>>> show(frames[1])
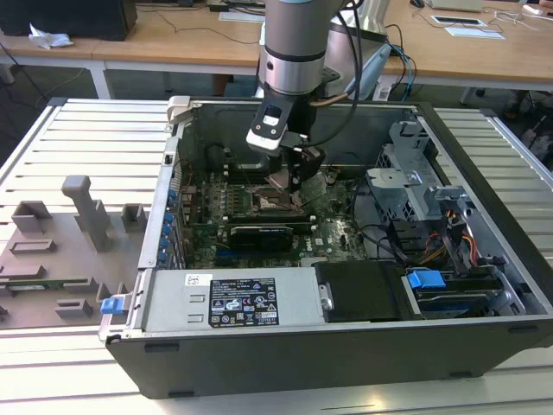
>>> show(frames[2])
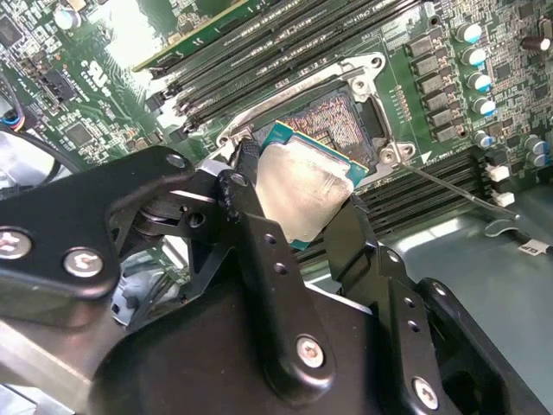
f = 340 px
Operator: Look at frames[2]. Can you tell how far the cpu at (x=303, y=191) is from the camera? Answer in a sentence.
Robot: The camera is 14.3 centimeters from the cpu at (x=303, y=191).
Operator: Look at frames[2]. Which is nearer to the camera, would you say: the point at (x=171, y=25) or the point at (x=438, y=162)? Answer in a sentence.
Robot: That would be the point at (x=171, y=25).
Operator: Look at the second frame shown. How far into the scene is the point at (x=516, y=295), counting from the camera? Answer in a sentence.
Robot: It's about 17.5 centimeters away.
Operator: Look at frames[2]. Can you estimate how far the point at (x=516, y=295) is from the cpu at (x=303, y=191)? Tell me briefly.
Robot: Looks like 12.8 centimeters.
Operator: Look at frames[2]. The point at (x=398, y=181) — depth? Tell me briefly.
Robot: Roughly 21.3 centimeters from the viewpoint.
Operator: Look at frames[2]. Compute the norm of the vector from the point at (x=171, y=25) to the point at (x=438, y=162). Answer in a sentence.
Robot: They're about 16.8 centimeters apart.
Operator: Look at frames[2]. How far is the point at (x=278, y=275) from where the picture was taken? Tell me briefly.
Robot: Depth: 7.5 centimeters.
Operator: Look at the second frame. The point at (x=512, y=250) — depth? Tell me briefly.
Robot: Maybe 19.7 centimeters.
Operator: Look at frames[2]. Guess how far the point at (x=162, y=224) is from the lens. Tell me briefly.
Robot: Maybe 9.9 centimeters.
